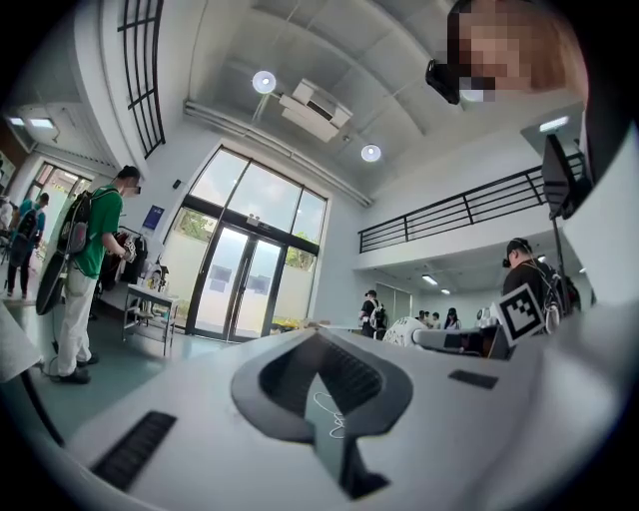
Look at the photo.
* **the spot at 268,194 depth value (meters):** 3.64
* **the spot at 219,278 distance from viewpoint (meters):** 2.70
* **measured distance the spot at 404,204 to the spot at 219,278 (meters):** 4.83
